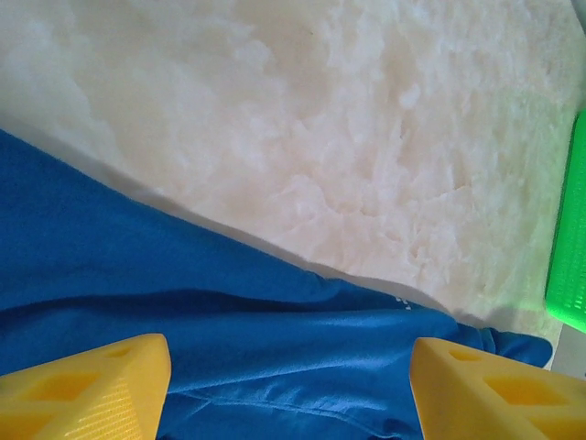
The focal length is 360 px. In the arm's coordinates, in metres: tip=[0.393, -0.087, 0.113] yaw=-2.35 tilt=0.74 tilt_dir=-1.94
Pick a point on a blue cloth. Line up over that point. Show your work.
Blue cloth: at (286, 352)
Spot straight below the gripper: (161, 271)
Gap right in the image ≈ 0.065 m
Gap up in the image ≈ -0.058 m
Image right, in the arm's axes = (cos(yaw), sin(yaw)) = (cos(-2.35), sin(-2.35)) = (-0.703, -0.711)
Image up, in the arm's axes = (-sin(yaw), cos(yaw)) = (0.711, -0.703)
Move = gap right × image right + gap up × image up = 0.065 × (-0.703, -0.711) + (-0.058) × (0.711, -0.703) = (-0.087, -0.005) m
Target = tip + move = (0.393, -0.087) + (-0.087, -0.005) = (0.306, -0.092) m
Length of the move = √((-0.087)² + (-0.005)²) = 0.087 m
Lined up already (within 0.02 m)? 0.087 ≥ 0.02, so no
